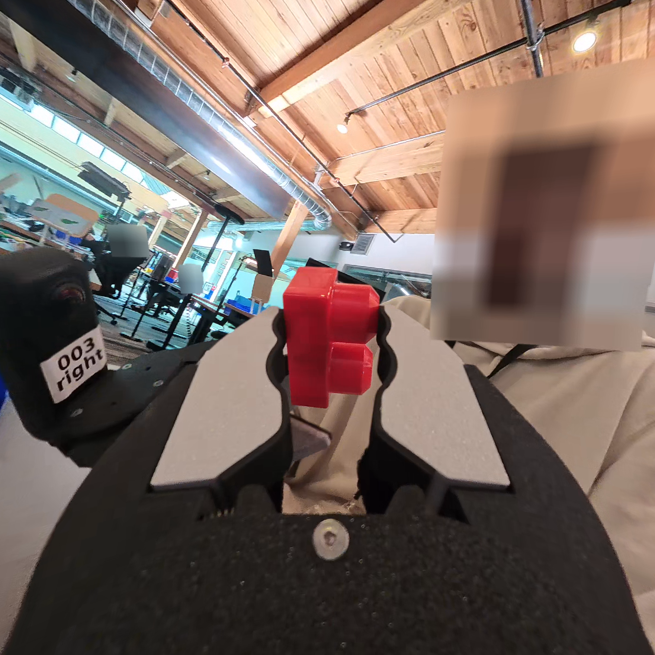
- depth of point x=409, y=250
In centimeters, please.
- Approximately 461.1 cm
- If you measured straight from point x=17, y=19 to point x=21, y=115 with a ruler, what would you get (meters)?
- Approximately 3.008 m
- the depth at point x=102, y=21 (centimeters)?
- Approximately 271.1 cm
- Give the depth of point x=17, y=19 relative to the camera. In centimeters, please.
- Approximately 278.7 cm
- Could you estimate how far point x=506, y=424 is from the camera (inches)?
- Approximately 2.8 in
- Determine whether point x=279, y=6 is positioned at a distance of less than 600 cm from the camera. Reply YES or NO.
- YES
